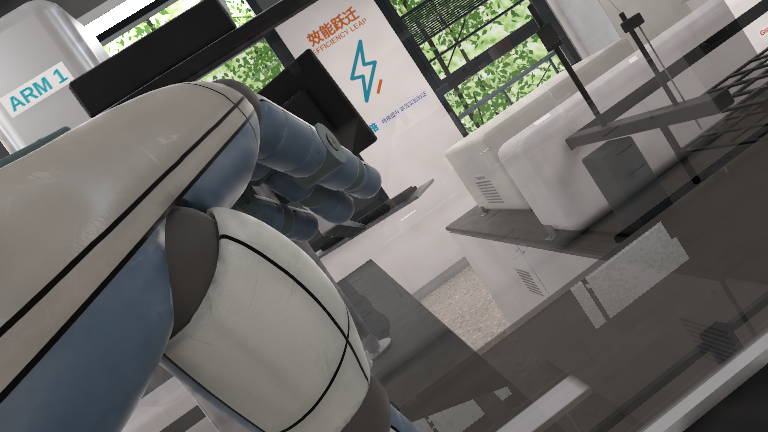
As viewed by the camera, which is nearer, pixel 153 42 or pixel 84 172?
pixel 84 172

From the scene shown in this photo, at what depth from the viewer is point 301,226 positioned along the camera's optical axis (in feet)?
0.678

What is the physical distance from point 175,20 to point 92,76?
1.79 inches

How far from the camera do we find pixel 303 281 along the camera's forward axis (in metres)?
0.088

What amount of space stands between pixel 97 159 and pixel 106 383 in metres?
0.033

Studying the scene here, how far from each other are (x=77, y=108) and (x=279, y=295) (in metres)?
0.711

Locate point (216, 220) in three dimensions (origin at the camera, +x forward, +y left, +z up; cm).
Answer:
(8.5, 2.8, -0.1)

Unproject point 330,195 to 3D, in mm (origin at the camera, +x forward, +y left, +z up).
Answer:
(203, 21, 8)

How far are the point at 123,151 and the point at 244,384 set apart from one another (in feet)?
0.136

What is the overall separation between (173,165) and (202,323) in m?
0.027

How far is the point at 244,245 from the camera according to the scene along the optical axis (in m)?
0.083

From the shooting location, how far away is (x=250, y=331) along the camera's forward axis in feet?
0.265

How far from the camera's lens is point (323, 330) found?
0.291ft

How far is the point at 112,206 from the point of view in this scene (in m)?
0.071

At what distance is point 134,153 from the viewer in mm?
81

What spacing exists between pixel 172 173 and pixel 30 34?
2.434 feet

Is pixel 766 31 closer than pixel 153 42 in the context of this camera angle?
No

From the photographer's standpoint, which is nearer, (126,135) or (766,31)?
(126,135)

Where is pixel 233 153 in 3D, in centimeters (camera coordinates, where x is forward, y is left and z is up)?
(10.3, 3.0, 1.2)

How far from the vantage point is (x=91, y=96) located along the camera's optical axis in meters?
0.236

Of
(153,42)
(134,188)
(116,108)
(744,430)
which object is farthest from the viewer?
(744,430)

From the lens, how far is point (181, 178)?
85 millimetres

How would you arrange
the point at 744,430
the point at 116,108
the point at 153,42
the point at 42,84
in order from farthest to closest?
1. the point at 42,84
2. the point at 744,430
3. the point at 153,42
4. the point at 116,108
